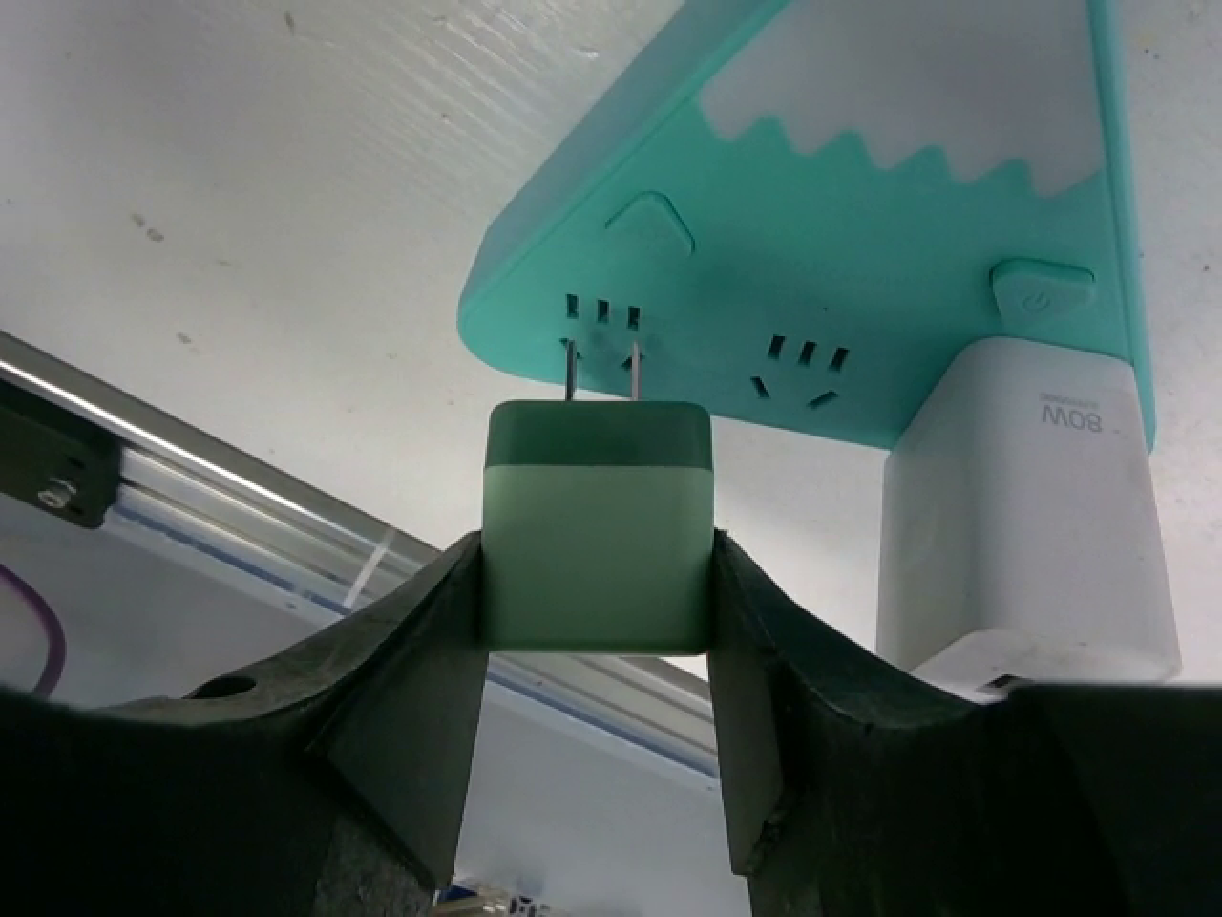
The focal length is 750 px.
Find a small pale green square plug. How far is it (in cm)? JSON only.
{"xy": [596, 486], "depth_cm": 13.2}
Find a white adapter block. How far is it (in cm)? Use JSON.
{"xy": [1024, 568], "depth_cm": 11.1}
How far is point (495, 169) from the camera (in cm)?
17.1
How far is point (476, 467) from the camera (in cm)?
25.5
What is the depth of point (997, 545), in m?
0.11
